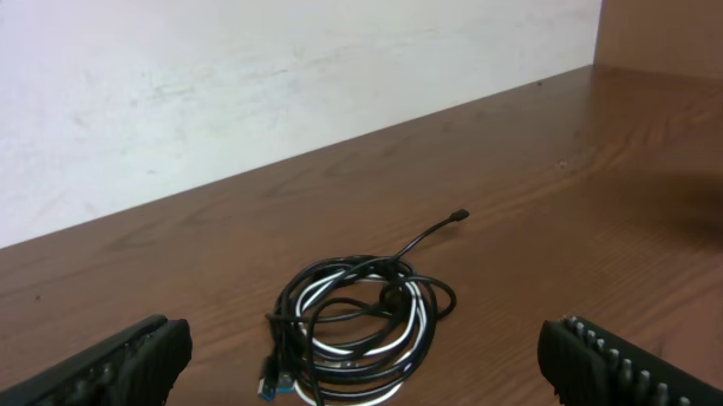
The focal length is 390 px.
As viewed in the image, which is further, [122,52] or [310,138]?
[310,138]

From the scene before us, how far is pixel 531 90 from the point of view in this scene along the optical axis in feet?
2.682

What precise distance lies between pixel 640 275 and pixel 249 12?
55.5 cm

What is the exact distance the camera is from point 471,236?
0.407 m

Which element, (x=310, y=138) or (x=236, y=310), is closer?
(x=236, y=310)

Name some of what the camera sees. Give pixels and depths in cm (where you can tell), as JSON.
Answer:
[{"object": "white wall", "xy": [222, 71], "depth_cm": 54.1}, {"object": "cables", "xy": [358, 329]}, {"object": "wooden side panel", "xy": [670, 32], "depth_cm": 78.6}]

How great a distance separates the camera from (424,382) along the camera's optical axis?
0.885 ft

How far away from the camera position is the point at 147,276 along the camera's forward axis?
1.345 feet

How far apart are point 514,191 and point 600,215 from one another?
97mm

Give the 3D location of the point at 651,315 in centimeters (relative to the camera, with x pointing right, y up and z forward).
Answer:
(22.7, -8.8, 29.5)

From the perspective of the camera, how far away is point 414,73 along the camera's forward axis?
0.695 m

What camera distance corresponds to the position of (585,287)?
32.8 cm

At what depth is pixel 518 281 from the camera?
34.3 cm

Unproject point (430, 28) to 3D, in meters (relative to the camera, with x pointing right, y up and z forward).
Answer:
(0.123, 0.310, 0.679)

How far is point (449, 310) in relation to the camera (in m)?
0.317

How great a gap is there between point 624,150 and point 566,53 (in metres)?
0.449

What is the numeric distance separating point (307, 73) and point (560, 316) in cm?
48.4

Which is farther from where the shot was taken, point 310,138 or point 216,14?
point 310,138
